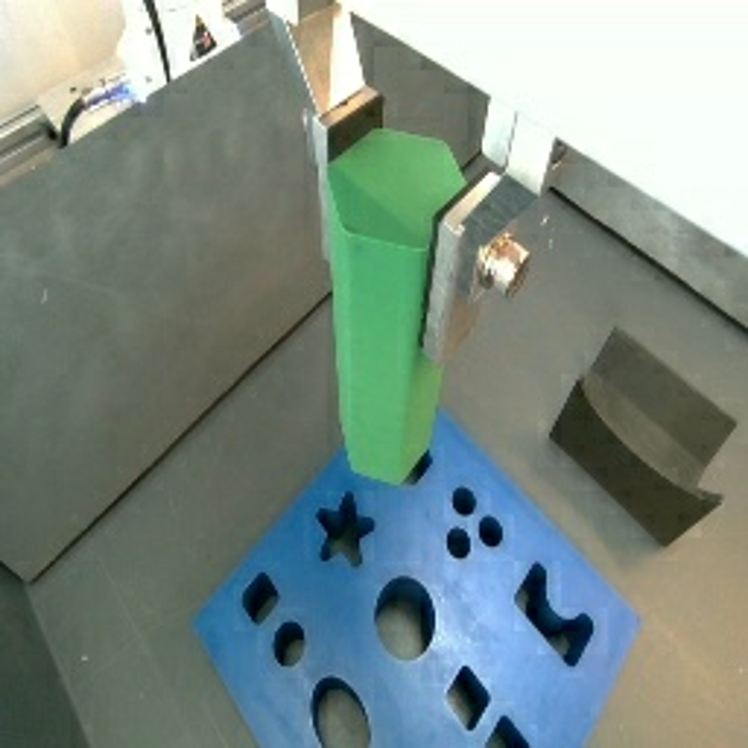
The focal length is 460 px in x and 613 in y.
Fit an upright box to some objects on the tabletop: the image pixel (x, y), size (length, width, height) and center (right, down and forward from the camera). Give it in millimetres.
- black curved block: [638, 428], [120, 114, 65], [249, 33, 419] mm

